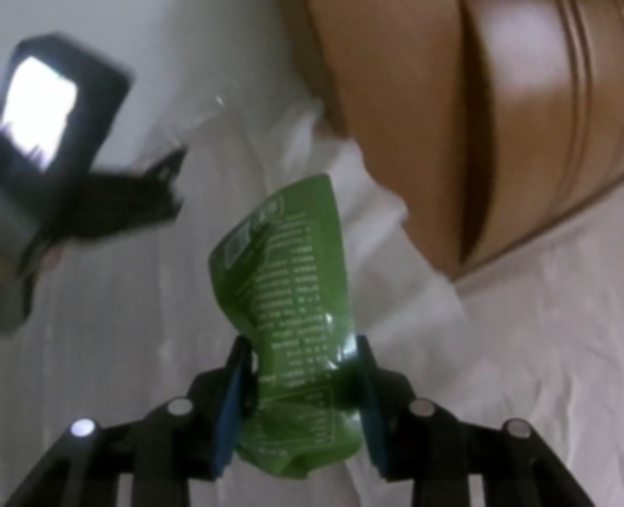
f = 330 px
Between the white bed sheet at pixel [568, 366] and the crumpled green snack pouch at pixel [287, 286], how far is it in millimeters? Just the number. 515
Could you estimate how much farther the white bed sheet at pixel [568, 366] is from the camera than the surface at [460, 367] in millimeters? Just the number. 220
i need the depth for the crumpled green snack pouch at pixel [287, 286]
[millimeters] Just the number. 114
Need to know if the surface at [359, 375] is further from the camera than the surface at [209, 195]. No.
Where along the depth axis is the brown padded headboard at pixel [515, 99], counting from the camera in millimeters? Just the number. 236
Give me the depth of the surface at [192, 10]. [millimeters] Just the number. 221
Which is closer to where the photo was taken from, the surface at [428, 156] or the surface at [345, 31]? surface at [345, 31]
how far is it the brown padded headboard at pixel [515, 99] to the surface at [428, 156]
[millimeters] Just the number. 106
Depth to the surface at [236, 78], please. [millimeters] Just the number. 291
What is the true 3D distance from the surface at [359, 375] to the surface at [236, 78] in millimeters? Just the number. 302
